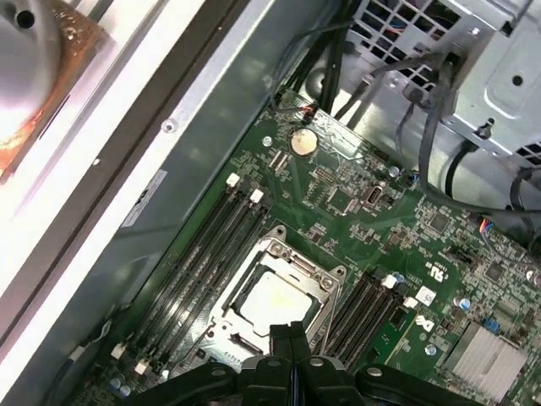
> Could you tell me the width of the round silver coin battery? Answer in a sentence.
Width-wise, the round silver coin battery comes in at 2.2 centimetres.
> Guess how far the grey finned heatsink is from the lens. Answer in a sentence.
By my estimate, the grey finned heatsink is 24.8 centimetres from the camera.
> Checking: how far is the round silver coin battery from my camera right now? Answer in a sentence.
The z-distance from the camera to the round silver coin battery is 25.3 centimetres.
